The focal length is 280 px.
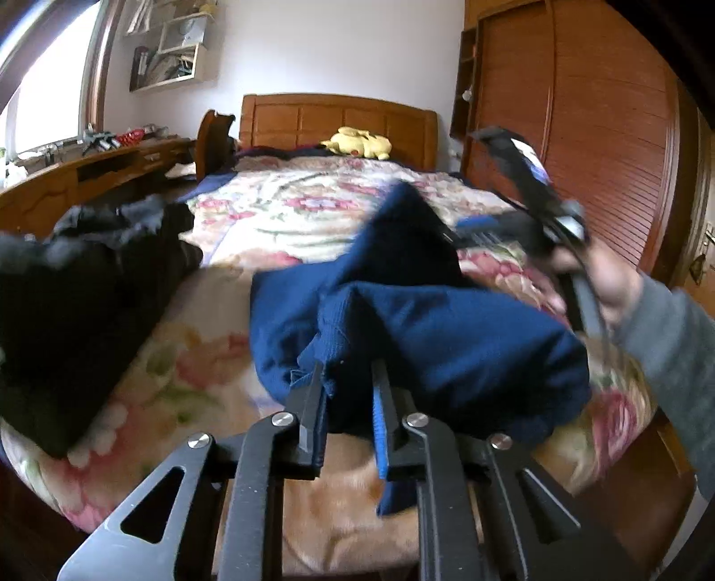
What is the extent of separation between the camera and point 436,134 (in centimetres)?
176.1

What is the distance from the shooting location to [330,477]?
0.146 m

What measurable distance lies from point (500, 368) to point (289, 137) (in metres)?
1.943

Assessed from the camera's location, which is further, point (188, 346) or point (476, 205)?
point (476, 205)

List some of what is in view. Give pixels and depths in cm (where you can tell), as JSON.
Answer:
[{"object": "floral blanket", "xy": [286, 209], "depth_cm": 65.9}, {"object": "wardrobe", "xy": [581, 133]}, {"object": "navy blue garment", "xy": [447, 330]}]

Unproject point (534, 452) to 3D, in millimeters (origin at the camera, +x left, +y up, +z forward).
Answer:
(-149, -122, 161)

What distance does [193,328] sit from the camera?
26.3 cm

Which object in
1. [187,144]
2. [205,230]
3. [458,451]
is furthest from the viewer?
[187,144]

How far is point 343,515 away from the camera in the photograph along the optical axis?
129 mm

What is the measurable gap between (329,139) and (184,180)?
1.000 m

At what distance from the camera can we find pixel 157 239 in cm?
22.5

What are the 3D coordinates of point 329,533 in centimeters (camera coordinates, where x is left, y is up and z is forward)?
(1.2, -13.8, 12.0)

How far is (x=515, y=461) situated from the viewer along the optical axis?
57mm

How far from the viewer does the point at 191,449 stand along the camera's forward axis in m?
0.061

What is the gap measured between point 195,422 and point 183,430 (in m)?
0.011

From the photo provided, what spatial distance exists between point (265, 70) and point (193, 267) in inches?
74.75

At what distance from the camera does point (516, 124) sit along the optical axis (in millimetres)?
1079
